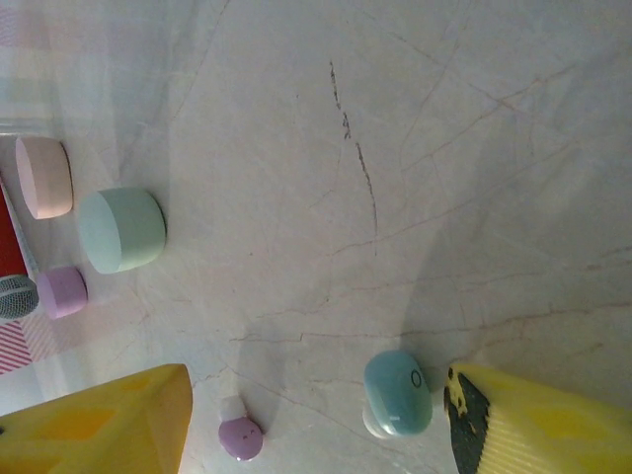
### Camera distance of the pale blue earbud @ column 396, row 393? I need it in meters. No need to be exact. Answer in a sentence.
The distance between the lens and the pale blue earbud @ column 396, row 393 is 0.09 m.

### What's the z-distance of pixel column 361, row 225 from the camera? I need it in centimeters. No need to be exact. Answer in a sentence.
Pixel column 361, row 225 is at a depth of 11 cm.

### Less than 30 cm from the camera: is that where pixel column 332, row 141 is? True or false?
true

